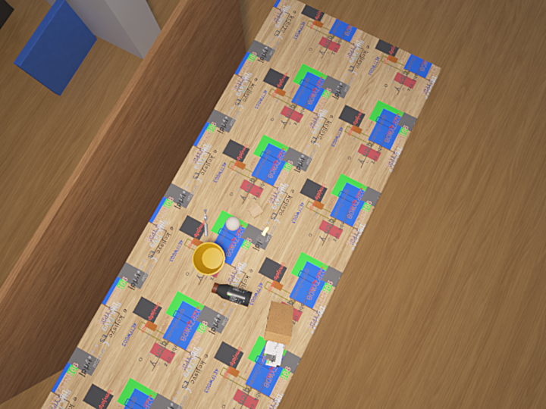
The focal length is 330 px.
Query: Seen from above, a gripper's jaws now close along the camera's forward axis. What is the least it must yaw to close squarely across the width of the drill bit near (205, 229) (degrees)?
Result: 87
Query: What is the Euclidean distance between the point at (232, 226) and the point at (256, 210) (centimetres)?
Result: 9
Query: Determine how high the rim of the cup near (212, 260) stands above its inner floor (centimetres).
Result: 6
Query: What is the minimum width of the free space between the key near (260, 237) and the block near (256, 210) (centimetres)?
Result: 4
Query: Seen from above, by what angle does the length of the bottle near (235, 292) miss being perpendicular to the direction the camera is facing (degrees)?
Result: 18
